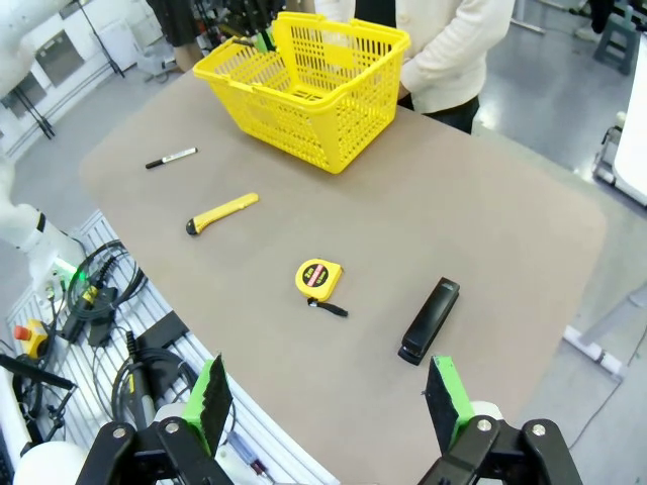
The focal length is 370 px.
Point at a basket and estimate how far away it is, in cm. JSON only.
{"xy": [293, 103], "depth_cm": 48.8}
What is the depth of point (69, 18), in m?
2.639
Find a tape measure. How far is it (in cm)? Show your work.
Pixel: (317, 275)
Edge pixels: (316, 258), (322, 307)
Apparent size = sqrt((322 - 316)^2 + (307 - 258)^2) = 49 px
Real size: about 7.4 cm
Distance = focal length * real size / apparent size = 370 * 7.4 / 49 = 55.9 cm
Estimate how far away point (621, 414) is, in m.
1.016
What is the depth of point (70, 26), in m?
2.712
